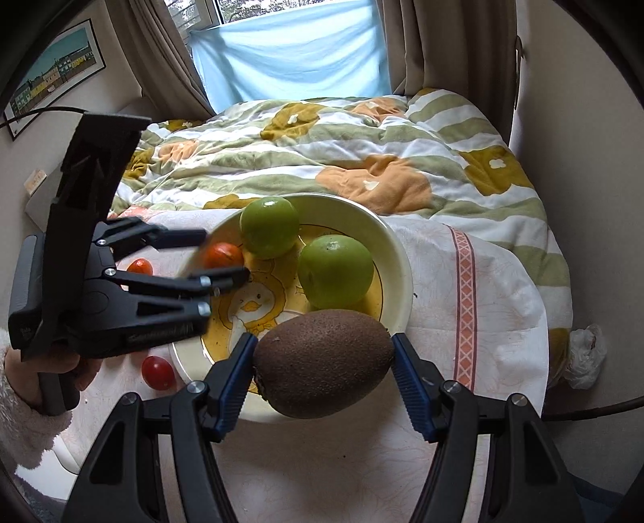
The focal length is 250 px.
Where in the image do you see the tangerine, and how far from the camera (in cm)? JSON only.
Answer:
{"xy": [221, 254], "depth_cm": 20.4}

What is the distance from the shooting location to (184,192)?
733 mm

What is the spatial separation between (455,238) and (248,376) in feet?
0.694

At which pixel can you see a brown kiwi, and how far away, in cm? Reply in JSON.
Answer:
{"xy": [323, 362], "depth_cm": 9.1}

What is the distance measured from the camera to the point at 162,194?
776 mm

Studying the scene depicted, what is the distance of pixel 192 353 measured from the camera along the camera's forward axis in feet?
0.558

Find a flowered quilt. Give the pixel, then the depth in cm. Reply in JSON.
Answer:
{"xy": [341, 153], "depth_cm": 62.0}

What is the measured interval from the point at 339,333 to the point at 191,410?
63mm

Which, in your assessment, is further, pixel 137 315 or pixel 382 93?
pixel 382 93

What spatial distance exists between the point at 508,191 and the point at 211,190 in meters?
0.827

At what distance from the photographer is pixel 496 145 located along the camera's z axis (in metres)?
0.534

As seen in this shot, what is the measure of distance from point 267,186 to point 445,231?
50.0cm

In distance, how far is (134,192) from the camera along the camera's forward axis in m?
0.824

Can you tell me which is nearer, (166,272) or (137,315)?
(137,315)

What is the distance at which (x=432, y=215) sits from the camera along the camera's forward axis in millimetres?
462

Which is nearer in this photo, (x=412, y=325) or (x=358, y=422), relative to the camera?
(x=358, y=422)

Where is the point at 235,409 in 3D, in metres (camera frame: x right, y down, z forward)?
(-0.032, 0.050, 0.078)

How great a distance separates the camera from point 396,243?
17.8cm

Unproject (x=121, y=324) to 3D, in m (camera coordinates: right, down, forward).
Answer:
(-0.088, 0.022, 0.080)

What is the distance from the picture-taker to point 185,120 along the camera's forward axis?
1.187 meters
